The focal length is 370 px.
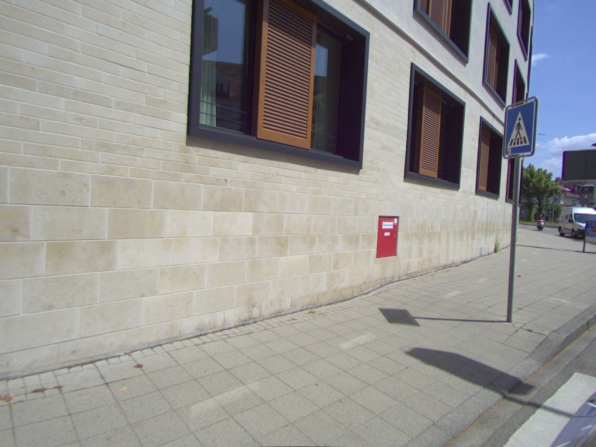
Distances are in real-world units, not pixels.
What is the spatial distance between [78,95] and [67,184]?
70 cm

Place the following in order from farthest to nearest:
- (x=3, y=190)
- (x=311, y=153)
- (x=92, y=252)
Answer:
1. (x=311, y=153)
2. (x=92, y=252)
3. (x=3, y=190)

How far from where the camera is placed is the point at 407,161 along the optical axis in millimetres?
8021

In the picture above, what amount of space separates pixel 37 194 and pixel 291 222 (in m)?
2.79

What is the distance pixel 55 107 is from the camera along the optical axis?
290 cm

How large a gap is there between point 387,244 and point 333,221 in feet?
5.44

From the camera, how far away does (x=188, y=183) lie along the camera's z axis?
149 inches

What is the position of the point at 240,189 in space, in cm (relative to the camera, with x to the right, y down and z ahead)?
(-65, -37, 421)

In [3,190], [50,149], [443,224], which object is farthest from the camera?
[443,224]

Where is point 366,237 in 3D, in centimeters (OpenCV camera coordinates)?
(114, 22, 610)

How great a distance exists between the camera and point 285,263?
4825 mm

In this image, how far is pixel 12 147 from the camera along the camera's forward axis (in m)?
2.71

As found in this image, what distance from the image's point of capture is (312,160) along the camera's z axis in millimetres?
5033

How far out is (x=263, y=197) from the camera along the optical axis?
4478 millimetres

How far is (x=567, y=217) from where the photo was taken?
28.5 metres

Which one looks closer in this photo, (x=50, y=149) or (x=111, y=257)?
(x=50, y=149)

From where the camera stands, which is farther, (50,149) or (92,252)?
(92,252)

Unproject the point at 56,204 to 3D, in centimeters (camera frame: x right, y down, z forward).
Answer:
(-192, -14, 295)

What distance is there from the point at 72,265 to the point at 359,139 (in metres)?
4.23

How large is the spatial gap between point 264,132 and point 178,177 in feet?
4.51

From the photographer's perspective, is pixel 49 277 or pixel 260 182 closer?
pixel 49 277

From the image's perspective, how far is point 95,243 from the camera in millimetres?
3164

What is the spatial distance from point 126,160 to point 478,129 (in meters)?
11.0
